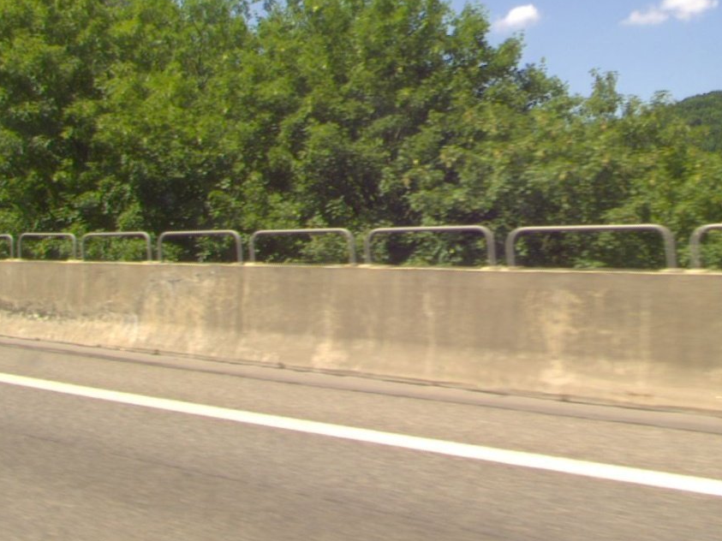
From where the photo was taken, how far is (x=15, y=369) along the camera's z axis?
1031 cm

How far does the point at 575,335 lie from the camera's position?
25.5 feet

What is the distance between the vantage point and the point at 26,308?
46.0ft

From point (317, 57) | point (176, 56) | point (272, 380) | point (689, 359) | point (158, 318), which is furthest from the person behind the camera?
point (176, 56)

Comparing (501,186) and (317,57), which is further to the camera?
(317,57)

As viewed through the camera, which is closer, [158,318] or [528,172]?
[158,318]

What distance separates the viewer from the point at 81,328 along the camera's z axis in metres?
12.8

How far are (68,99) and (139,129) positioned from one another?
12.7ft

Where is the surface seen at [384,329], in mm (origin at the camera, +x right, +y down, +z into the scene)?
(275, 613, 9210)

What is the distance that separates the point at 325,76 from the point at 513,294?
1114cm

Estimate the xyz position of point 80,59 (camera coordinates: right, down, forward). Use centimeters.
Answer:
(-732, -537, 2287)

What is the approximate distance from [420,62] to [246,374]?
11.0m

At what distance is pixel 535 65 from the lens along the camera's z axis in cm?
1970

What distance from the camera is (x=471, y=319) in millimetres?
8518

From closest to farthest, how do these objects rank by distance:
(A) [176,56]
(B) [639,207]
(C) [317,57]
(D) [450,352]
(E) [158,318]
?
1. (D) [450,352]
2. (E) [158,318]
3. (B) [639,207]
4. (C) [317,57]
5. (A) [176,56]

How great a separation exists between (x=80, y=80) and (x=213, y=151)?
6.89m

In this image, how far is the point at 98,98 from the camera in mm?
25171

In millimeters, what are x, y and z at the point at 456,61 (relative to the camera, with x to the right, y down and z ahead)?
(2384, -4938, 20327)

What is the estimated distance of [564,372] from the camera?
25.5 ft

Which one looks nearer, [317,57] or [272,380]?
[272,380]

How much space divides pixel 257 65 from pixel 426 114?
5095 millimetres

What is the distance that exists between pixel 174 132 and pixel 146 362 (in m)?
12.1

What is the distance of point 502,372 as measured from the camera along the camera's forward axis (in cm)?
813
